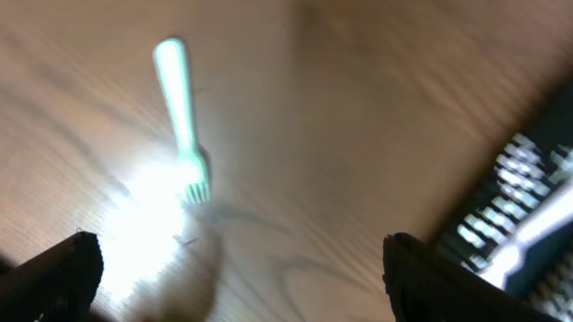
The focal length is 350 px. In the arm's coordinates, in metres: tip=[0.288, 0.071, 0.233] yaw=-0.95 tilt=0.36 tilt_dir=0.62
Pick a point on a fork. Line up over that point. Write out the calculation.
Fork: at (170, 50)
Spot straight below the gripper: (236, 139)
Gap right in the image ≈ -0.062 m
Gap up in the image ≈ 0.084 m
Image right, in the arm's axes = (cos(yaw), sin(yaw)) = (cos(-0.95), sin(-0.95)) = (0.582, -0.813)
Image up, in the arm's axes = (-sin(yaw), cos(yaw)) = (0.813, 0.582)
Move = gap right · image right + gap up · image up = -0.062 · (0.582, -0.813) + 0.084 · (0.813, 0.582) = (0.032, 0.099) m
New position = tip + move = (0.288, 0.071) + (0.032, 0.099) = (0.320, 0.170) m
Distance to move = √(0.032² + 0.099²) = 0.104 m
Lined up already (within 0.02 m)? 0.104 ≥ 0.02, so no
